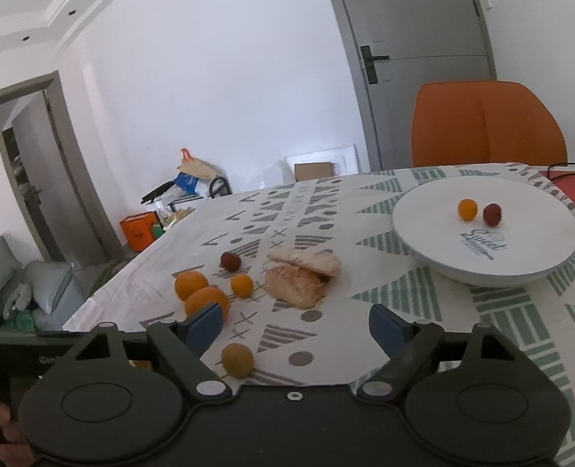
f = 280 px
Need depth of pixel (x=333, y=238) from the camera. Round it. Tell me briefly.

The camera sees pixel (x=333, y=238) at a depth of 33 centimeters.

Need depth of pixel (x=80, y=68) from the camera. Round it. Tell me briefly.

The camera sees pixel (x=80, y=68) at a depth of 185 centimeters.

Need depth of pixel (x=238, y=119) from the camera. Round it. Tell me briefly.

The camera sees pixel (x=238, y=119) at a depth of 178 centimeters.

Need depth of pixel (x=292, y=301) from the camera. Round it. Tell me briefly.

The camera sees pixel (x=292, y=301) at a depth of 26 centimeters.

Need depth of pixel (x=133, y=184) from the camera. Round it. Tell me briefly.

The camera sees pixel (x=133, y=184) at a depth of 233 centimeters.

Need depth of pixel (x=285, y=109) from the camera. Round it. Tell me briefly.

The camera sees pixel (x=285, y=109) at a depth of 166 centimeters.

